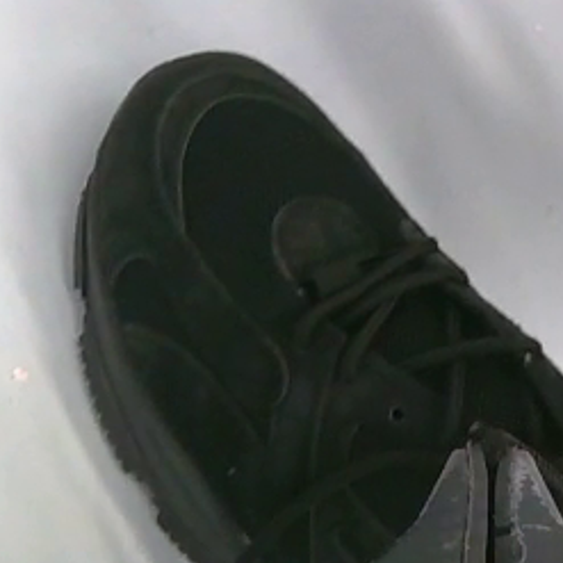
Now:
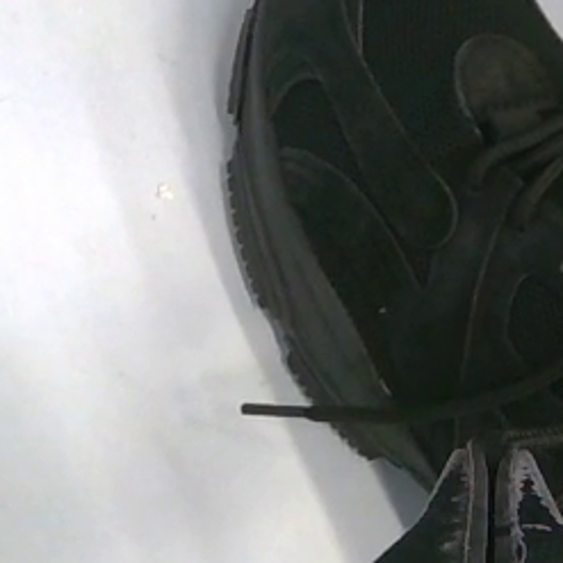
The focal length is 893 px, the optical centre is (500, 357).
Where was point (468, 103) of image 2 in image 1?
[289, 266]
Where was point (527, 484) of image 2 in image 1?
on the gripper
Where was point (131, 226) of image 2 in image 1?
out of view
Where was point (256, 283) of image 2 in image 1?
[119, 450]
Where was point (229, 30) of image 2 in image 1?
[72, 207]
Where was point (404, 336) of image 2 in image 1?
[255, 493]
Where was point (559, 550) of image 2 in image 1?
on the gripper
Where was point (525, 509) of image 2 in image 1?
on the gripper
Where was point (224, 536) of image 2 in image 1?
out of view
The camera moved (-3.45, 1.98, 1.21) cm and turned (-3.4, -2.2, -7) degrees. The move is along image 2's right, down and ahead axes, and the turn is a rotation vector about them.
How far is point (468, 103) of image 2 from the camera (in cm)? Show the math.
Same point in image 1: (289, 266)
Lens distortion: small
Corrected for the turn = (289, 266) rotated by (3.4, 2.2, 7) degrees = (339, 190)
Disparity in x = 339 − 468 = -129 px
Pixels from centre = 339 − 500 = -161 px
Depth = (focal length × move right − pixels from centre × move ahead) ÷ disparity = (893 × (-3.45) − (-161) × 1.21) ÷ (-129) = (-3080.85 − (-194.81)) ÷ (-129) = -2886.04 ÷ (-129) = 22.4 cm
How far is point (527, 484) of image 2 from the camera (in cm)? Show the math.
Same point in image 1: it moves with the camera, so can't triangulate
Depth ≈ 12.1 cm
